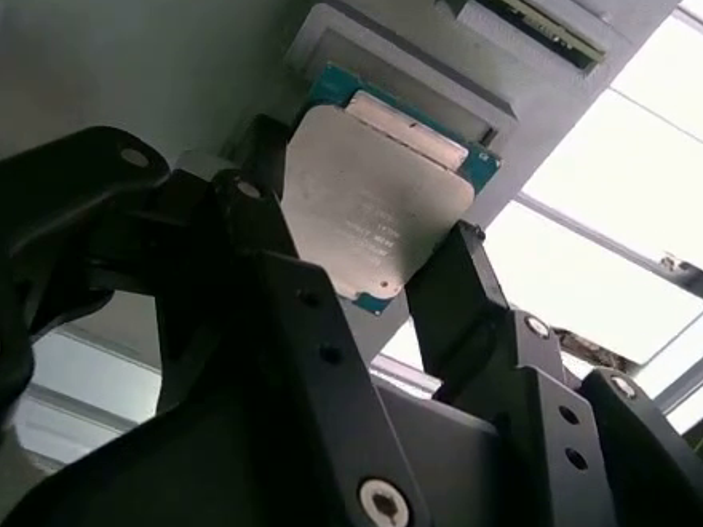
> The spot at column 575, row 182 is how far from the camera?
Roughly 185 mm
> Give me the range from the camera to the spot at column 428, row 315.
Roughly 147 mm
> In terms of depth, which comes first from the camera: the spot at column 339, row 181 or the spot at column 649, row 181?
The spot at column 339, row 181
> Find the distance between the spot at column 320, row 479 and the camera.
Roughly 63 mm
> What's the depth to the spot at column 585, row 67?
Roughly 135 mm
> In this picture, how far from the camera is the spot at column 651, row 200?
Roughly 188 mm
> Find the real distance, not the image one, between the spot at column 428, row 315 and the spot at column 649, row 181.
Roughly 86 mm
